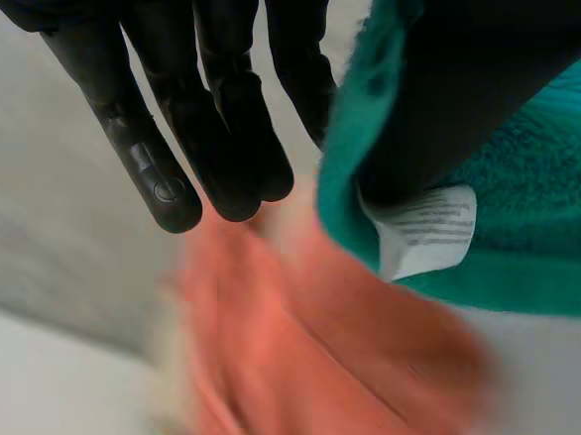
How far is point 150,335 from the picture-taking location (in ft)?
1.96

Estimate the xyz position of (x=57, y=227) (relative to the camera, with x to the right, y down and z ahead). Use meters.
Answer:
(-0.337, 0.014, 0.549)

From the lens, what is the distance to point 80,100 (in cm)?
54.8

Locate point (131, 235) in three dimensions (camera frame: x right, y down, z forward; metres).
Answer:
(-0.240, 0.027, 0.579)

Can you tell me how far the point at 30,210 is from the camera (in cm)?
53.8

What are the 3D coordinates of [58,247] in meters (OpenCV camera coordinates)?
(-0.336, 0.043, 0.552)

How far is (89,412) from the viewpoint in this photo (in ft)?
1.54

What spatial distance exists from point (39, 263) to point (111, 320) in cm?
13.2

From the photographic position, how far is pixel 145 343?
59.6 centimetres

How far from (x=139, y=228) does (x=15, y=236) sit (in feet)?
0.55

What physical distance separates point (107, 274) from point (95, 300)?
0.04 m

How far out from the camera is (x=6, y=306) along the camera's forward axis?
21.20 inches

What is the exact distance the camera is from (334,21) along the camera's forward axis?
2.113 ft

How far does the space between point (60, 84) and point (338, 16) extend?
44.1 centimetres

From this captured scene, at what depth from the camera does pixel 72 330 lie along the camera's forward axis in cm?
56.5

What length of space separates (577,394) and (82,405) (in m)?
0.53

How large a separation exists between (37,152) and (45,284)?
190 mm

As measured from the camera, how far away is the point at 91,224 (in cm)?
56.2
